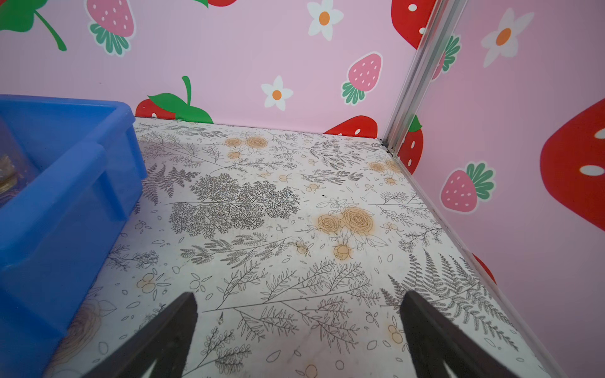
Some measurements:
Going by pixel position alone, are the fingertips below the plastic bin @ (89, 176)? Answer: Yes
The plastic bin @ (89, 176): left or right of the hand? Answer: Left
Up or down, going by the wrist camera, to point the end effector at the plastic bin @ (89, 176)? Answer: Up
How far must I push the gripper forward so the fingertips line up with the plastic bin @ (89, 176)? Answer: 7.0 cm
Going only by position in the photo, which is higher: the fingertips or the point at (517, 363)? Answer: The fingertips
